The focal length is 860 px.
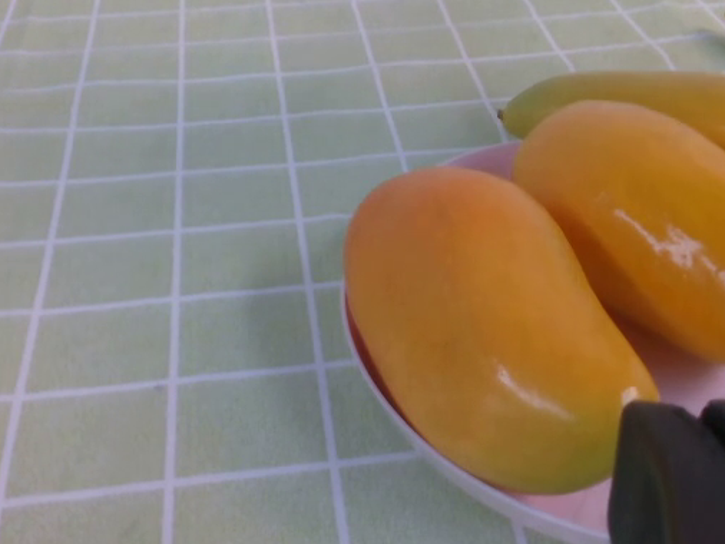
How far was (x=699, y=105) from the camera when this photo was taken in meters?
0.339

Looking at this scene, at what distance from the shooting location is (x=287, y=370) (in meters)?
0.284

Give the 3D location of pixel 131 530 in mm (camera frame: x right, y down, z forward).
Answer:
(-64, 72, 240)

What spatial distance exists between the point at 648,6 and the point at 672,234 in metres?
0.281

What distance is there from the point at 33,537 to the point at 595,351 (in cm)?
15.9

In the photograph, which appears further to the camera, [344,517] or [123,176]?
[123,176]

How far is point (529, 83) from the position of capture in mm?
420

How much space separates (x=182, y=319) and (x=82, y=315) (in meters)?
0.036

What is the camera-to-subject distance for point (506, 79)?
0.424 meters

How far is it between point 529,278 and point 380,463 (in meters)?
0.076

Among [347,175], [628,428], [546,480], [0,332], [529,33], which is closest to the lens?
[628,428]

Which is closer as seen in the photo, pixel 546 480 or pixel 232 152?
pixel 546 480

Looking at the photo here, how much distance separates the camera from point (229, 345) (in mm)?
292

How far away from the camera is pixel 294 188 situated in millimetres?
360

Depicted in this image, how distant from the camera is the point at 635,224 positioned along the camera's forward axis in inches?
9.89

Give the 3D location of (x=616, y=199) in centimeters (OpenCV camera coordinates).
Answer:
(7.5, -2.1, 25.6)

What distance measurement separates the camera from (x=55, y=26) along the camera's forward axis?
18.62 inches

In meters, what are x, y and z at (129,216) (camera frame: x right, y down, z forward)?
(-0.093, -0.022, 0.346)

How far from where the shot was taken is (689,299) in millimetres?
242

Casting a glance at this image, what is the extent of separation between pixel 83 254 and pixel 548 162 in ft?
0.576

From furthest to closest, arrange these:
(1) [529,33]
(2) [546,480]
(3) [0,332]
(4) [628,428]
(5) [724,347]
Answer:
1. (1) [529,33]
2. (3) [0,332]
3. (5) [724,347]
4. (2) [546,480]
5. (4) [628,428]

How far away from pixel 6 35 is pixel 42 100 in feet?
0.258
